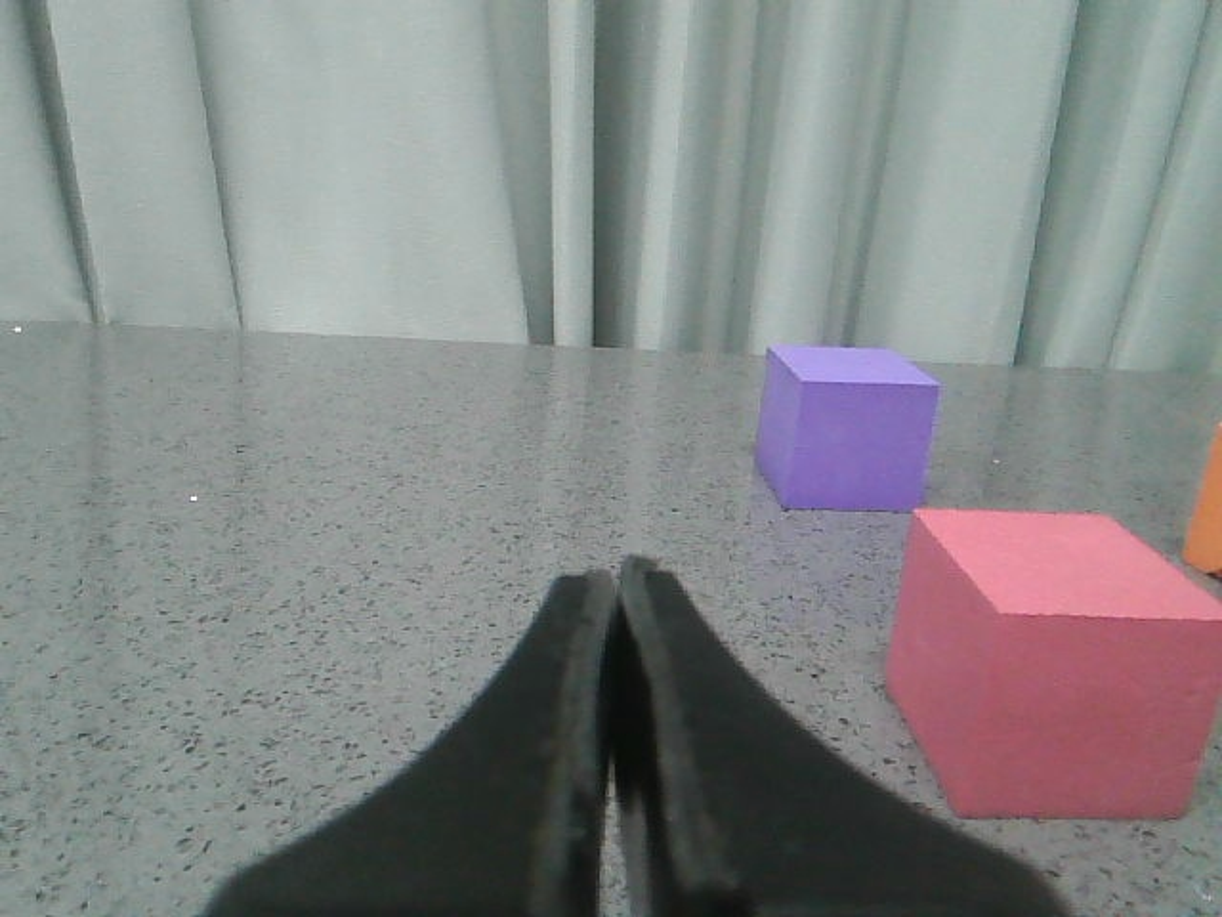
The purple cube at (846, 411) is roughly 8 cm across.
